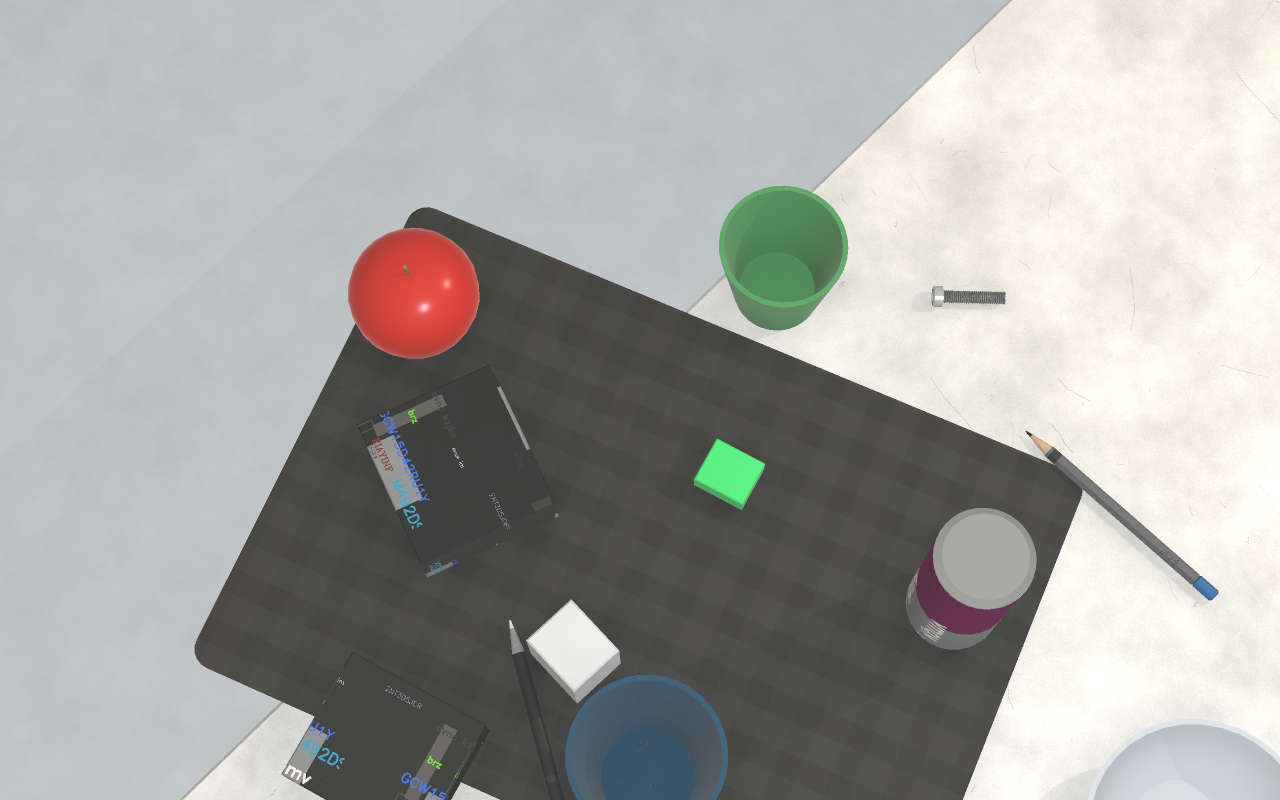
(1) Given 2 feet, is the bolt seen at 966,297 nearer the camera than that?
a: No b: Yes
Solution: a
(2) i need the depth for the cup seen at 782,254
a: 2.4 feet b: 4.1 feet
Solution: b
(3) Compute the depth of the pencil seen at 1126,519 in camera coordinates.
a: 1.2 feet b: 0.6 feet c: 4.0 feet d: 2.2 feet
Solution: c
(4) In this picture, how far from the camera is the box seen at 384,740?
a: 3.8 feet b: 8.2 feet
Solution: a
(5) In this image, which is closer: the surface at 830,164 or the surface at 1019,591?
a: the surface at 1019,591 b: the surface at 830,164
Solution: a
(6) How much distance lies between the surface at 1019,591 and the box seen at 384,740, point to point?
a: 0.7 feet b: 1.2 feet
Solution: b
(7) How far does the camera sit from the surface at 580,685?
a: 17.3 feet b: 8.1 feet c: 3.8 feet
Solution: c
